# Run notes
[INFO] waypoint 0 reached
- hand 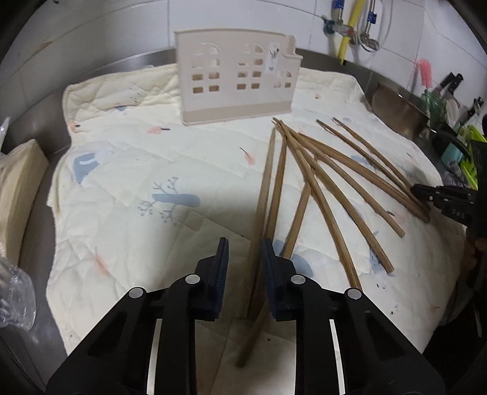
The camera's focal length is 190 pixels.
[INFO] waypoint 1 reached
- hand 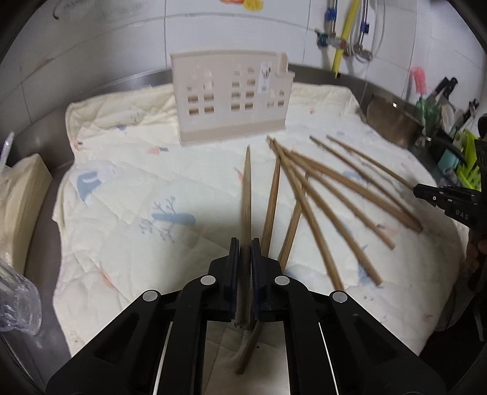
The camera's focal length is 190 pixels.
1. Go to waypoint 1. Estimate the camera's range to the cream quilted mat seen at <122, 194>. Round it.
19 cm
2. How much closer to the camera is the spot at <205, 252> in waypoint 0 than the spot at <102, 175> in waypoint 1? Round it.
7 cm
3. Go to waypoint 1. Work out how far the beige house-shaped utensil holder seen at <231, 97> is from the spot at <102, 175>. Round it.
21 cm
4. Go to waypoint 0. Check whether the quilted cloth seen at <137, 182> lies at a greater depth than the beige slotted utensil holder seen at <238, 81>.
no
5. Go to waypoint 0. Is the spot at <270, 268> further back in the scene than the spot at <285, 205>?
no
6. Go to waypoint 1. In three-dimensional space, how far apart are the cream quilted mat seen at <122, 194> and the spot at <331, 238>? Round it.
24 cm
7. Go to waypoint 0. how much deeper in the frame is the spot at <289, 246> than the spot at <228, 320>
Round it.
4 cm
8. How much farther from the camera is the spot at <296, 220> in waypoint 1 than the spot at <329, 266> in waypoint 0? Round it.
5 cm
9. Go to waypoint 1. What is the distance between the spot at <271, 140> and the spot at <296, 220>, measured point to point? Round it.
15 cm
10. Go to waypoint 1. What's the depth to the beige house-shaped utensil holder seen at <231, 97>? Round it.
24 cm
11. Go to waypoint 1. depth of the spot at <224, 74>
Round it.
21 cm
